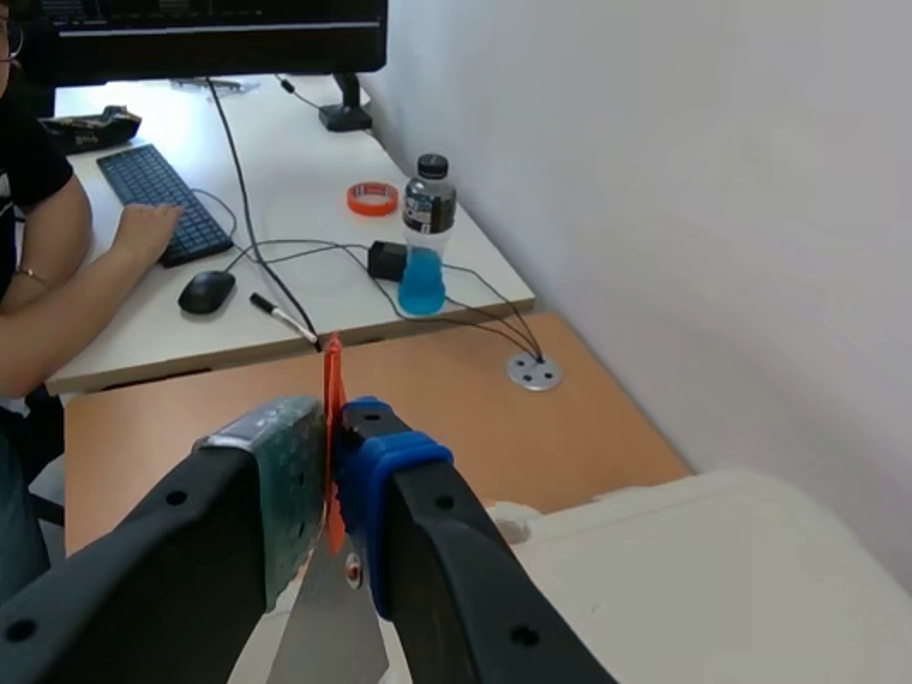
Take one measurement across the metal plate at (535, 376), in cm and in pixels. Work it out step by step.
Real size ≈ 7.7 cm
Edges: (505, 367), (561, 377)
Size in pixels = √((561 - 505)² + (377 - 367)²) = 57 px
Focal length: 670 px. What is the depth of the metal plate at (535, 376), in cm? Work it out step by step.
Distance from the camera = focal length × real size / size in pixels = 670 × 7.7 / 57 = 90.5 cm
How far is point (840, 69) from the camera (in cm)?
54.4
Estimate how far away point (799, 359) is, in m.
0.641
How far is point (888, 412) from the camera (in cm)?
56.9
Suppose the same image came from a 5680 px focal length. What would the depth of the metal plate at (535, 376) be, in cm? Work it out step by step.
Distance from the camera = focal length × real size / size in pixels = 5680 × 7.7 / 57 = 767.3 cm
